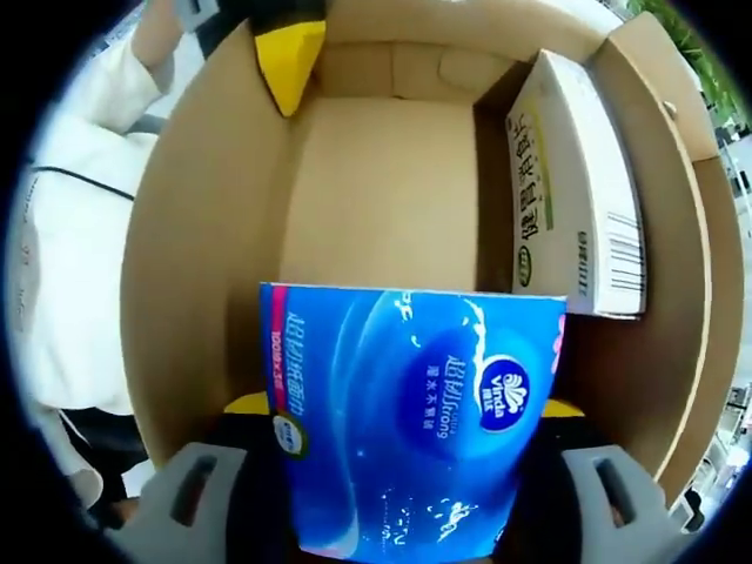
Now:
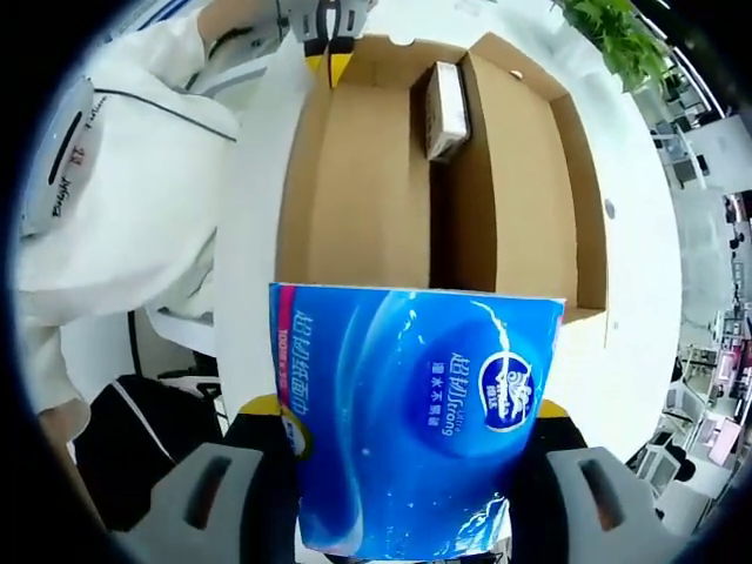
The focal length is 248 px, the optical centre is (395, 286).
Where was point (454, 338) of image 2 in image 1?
moved
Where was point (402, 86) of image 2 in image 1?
[458, 98]
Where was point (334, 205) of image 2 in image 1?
hidden
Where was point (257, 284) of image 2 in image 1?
hidden
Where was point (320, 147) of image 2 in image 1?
[272, 270]
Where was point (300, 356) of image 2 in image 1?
moved
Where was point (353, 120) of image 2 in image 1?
[345, 190]
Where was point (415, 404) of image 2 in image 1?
moved
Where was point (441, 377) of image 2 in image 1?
moved
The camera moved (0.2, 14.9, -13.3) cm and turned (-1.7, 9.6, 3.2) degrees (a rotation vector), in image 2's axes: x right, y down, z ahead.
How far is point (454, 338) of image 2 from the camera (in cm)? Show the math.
In image 1: it moved, so can't triangulate
Depth: about 6.2 cm
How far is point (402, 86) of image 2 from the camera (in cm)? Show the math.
In image 1: (458, 98)
Lens distortion: too large to triangulate
Depth: about 25.0 cm
